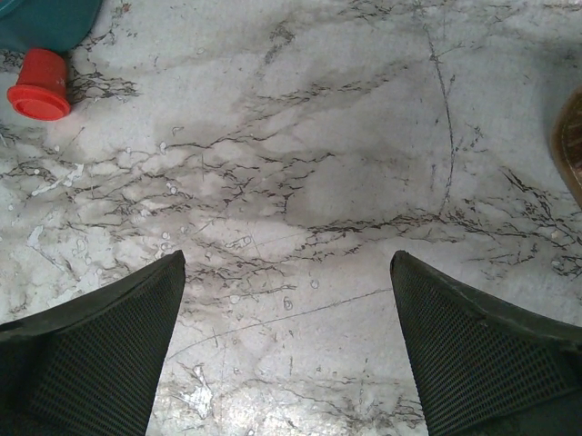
depth to point column 546, row 292 (cm): 21.3
depth at point column 160, row 138 (cm): 25.7
point column 397, row 127 depth estimate (cm): 23.3
point column 569, row 168 vs point column 188, row 58 farther: point column 188, row 58
distance from point column 397, row 127 to point column 487, row 133 (cm): 5.6
spatial distance point column 546, row 292 to point column 160, row 138 (cm): 27.2
point column 487, row 133 depth estimate (cm): 22.5
